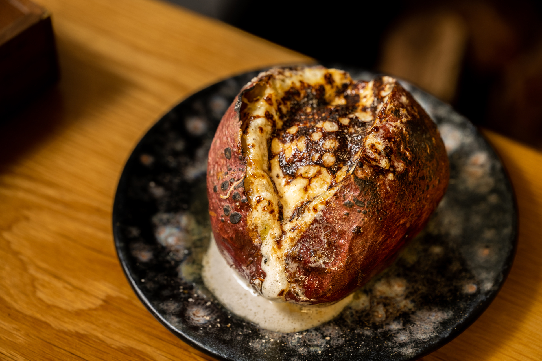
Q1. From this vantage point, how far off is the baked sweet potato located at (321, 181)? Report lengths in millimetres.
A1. Depth: 293mm.

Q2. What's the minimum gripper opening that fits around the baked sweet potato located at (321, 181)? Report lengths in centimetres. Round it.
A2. About 9cm across.

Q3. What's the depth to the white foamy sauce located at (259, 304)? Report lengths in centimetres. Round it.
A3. 31cm, roughly.

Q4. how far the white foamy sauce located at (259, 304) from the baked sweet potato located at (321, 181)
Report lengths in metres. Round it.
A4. They're about 0.06m apart.

